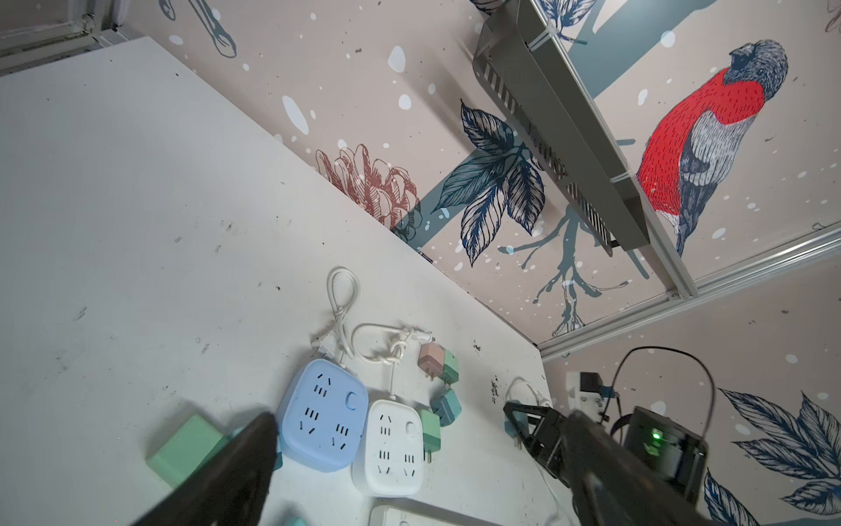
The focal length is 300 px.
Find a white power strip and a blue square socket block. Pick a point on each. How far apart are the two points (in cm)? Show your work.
White power strip: at (386, 470), depth ~ 35.8 cm
Blue square socket block: at (322, 411), depth ~ 33.6 cm
Difference across the image ~ 10.5 cm
Depth difference = 35.8 - 33.6 = 2.2 cm
Total distance = sqrt(difference across the image**2 + depth difference**2) = sqrt(10.5**2 + 2.2**2) = 10.7 cm
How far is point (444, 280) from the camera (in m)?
0.727
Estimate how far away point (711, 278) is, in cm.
73.1
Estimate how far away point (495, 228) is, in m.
0.692
